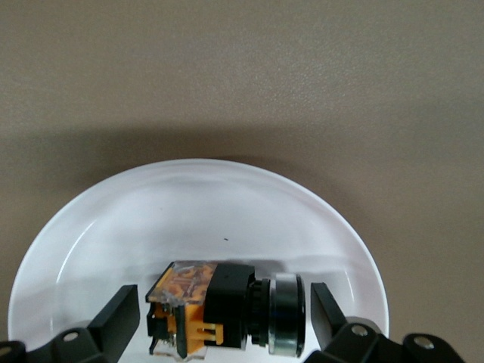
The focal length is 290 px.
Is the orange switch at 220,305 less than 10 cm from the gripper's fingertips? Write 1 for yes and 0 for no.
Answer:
1
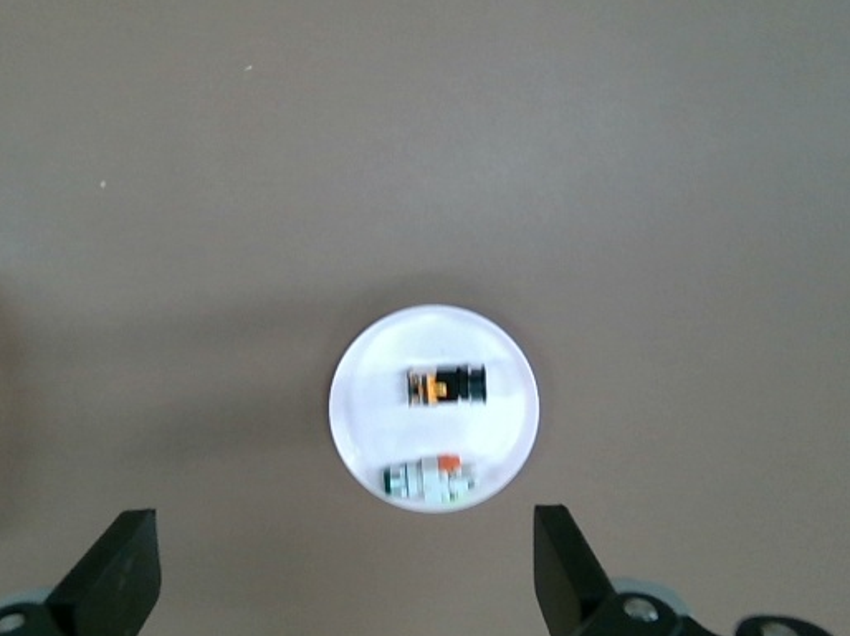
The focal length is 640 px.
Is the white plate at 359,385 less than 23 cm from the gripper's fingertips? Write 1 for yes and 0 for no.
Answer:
0
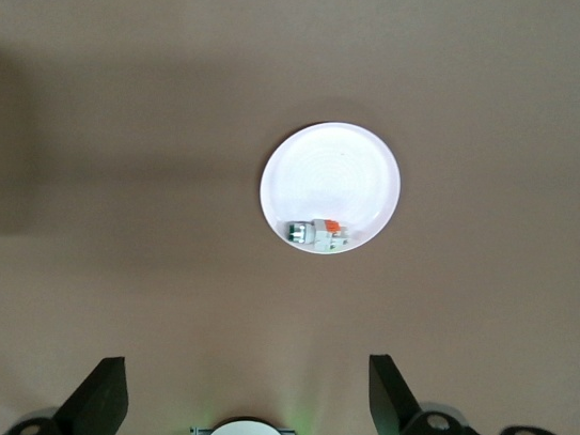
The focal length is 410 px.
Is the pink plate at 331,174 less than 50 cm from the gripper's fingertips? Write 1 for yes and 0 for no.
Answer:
1
